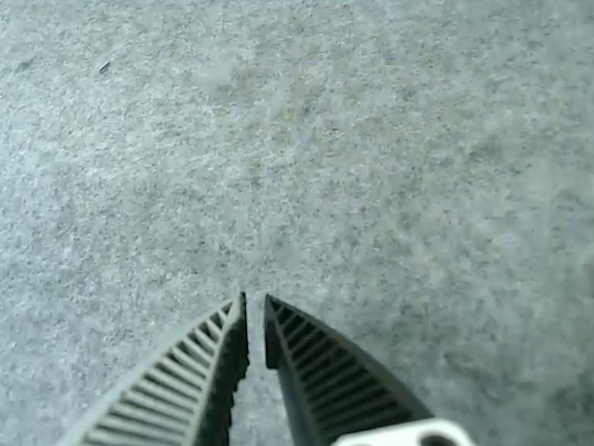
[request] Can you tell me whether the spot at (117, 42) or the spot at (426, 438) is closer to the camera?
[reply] The spot at (426, 438)
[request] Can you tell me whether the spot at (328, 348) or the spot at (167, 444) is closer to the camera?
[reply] The spot at (167, 444)
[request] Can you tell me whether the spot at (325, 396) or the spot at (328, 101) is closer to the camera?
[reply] The spot at (325, 396)
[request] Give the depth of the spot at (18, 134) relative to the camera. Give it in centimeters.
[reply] ~20.9 centimeters
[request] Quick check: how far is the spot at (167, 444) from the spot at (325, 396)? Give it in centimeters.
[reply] ~3.1 centimeters
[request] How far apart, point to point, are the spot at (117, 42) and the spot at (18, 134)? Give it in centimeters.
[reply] ~6.0 centimeters
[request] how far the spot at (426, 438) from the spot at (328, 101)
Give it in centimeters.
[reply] ~14.3 centimeters
